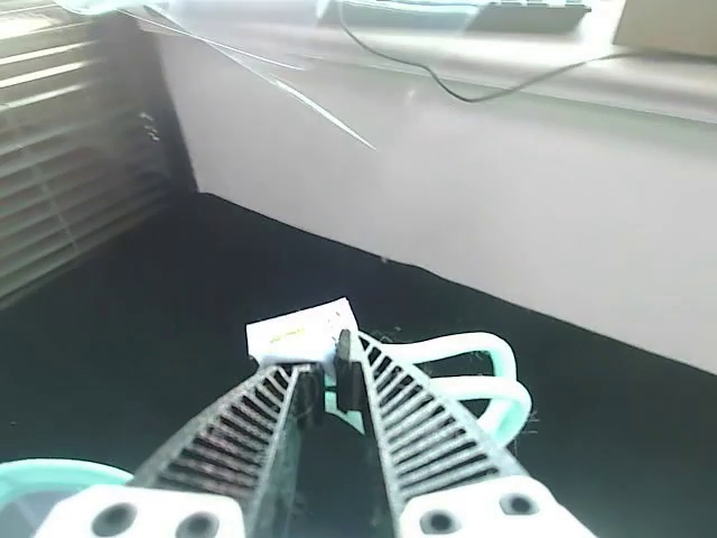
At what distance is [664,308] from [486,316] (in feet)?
0.597

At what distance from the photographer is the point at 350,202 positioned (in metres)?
0.641

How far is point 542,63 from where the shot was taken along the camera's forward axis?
16.11 inches

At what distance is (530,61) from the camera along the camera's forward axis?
1.357ft

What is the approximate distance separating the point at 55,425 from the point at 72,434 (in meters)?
0.022

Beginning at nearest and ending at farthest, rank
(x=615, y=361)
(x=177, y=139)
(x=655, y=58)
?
(x=655, y=58) → (x=615, y=361) → (x=177, y=139)

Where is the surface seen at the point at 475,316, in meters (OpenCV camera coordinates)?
(0.145, 0.065, 0.600)

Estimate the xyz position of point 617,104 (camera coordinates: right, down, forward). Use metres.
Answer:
(0.206, -0.122, 0.396)

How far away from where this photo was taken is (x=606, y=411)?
49.1cm

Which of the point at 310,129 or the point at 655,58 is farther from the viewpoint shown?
the point at 310,129

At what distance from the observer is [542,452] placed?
0.456 metres

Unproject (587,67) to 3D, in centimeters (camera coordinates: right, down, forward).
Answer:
(18.0, -14.8, 39.1)

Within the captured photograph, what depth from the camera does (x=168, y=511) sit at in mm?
73

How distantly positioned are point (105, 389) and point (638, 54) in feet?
1.878

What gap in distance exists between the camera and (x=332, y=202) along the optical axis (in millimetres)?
661

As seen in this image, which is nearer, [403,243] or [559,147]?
[559,147]

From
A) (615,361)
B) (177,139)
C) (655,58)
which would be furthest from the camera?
(177,139)

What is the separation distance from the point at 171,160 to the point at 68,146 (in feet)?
0.629

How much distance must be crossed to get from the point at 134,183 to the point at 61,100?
155 mm

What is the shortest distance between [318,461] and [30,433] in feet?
0.921

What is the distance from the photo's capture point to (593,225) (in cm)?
47.2

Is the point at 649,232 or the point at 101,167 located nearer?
the point at 649,232

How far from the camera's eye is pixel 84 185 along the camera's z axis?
26.18 inches
